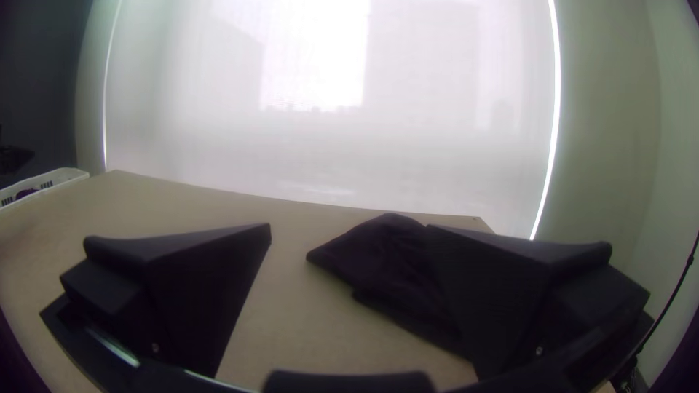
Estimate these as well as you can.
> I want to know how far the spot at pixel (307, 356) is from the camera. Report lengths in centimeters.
Roughly 18 centimeters from the viewpoint.
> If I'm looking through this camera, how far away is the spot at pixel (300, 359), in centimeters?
Looks like 17 centimeters.
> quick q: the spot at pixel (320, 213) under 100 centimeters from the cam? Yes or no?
yes
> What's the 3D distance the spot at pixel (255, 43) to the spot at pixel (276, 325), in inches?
Somewhere around 27 inches.
